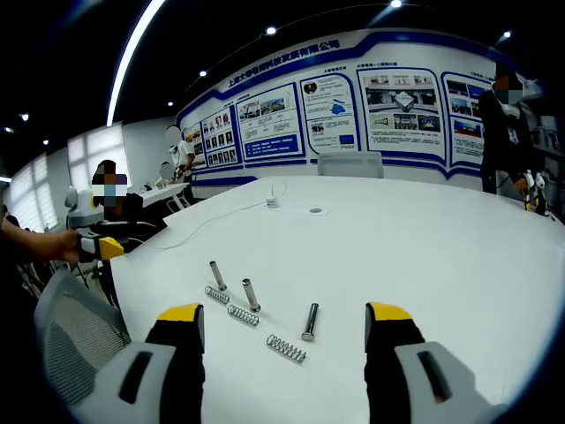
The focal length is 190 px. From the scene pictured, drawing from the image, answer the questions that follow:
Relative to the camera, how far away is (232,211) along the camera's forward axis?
71.9 centimetres

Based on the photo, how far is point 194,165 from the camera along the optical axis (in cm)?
400.2

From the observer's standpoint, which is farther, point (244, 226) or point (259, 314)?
point (244, 226)

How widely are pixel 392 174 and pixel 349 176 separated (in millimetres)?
1154

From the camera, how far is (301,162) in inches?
98.15

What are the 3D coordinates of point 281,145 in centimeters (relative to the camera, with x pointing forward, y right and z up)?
(254.7, -7.0, 105.6)

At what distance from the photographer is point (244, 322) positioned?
0.762 feet

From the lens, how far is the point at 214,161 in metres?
3.52

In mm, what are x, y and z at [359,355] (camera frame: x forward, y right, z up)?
(160, 86, -160)

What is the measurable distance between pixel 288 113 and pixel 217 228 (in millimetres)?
2251

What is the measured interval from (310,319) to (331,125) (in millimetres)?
2290

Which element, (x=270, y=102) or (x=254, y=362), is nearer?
(x=254, y=362)

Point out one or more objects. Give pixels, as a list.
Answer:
- mesh chair (71, 328)

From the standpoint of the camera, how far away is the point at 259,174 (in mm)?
3001

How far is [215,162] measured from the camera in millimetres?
3493

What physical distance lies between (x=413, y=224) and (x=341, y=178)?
679mm

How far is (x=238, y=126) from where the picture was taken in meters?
2.81

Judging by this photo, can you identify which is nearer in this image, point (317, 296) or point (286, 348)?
point (286, 348)
